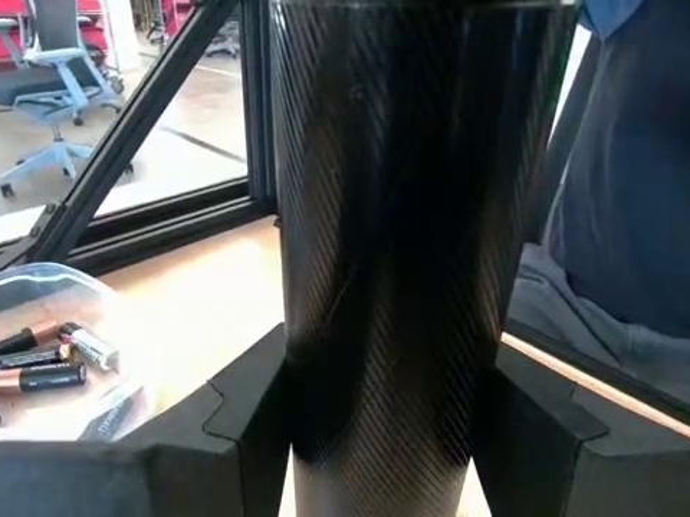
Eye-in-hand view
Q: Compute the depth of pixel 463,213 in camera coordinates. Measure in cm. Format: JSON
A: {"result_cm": 6.3}
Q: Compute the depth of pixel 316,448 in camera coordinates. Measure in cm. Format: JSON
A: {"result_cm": 8.4}
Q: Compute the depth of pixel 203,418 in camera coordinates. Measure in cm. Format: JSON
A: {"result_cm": 6.2}
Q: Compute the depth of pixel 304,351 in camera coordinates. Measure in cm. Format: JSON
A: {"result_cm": 7.8}
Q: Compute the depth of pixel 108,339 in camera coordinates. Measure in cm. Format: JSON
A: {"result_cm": 28.8}
